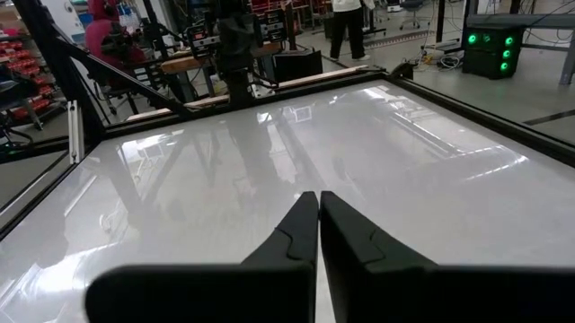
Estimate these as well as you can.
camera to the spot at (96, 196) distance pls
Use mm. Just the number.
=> 471
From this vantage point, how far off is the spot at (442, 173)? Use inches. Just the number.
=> 14.4
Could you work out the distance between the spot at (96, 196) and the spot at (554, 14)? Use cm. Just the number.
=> 377.4
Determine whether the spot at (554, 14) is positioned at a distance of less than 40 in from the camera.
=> No
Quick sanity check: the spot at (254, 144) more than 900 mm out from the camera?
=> No
